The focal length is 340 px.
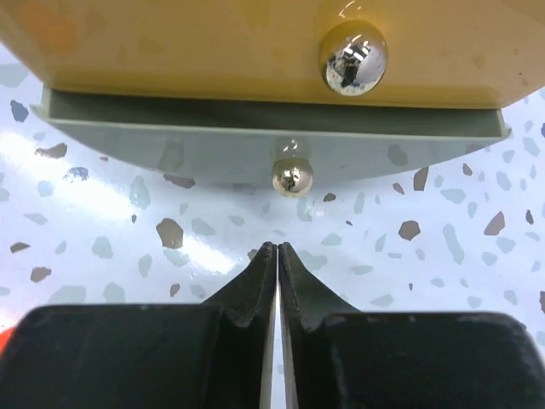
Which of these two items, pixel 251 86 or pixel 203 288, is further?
pixel 203 288

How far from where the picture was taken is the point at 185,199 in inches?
8.86

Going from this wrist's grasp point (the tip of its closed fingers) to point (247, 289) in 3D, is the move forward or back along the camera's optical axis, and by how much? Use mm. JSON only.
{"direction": "back", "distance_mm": 57}

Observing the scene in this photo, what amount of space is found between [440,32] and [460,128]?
0.217 feet

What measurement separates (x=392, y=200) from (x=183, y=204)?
0.507ft

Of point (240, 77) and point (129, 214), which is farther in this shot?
point (129, 214)

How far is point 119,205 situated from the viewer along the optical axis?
0.707 ft

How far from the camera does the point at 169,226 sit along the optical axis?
0.219 metres

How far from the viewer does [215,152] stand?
16.1 cm

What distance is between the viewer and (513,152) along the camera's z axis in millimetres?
293

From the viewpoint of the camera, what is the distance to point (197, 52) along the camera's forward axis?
0.114 meters

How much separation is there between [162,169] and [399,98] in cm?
12.3

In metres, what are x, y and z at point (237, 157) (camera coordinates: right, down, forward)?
(-0.021, -0.026, 0.168)

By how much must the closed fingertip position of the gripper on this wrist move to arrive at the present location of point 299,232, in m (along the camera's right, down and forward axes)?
(0.015, -0.002, 0.087)

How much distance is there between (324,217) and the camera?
243 millimetres

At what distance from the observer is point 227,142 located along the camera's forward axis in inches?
5.95

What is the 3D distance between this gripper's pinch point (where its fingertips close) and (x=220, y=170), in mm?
61

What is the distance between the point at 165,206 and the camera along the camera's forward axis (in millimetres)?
222

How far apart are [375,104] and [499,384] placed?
14.1 cm

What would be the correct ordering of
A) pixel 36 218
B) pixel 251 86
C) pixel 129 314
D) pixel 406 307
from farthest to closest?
pixel 406 307
pixel 36 218
pixel 251 86
pixel 129 314

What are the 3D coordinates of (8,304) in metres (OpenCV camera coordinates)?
(-0.156, 0.054, 0.190)

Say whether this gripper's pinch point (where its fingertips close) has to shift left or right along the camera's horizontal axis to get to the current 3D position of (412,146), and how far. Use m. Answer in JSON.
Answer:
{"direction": "right", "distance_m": 0.068}

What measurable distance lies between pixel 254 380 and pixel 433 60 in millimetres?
127

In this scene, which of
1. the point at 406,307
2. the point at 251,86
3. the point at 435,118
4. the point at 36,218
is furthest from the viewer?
the point at 406,307

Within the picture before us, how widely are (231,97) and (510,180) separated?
0.868 feet

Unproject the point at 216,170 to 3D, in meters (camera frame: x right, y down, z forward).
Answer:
(-0.034, -0.021, 0.184)

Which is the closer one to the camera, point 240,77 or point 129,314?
point 129,314
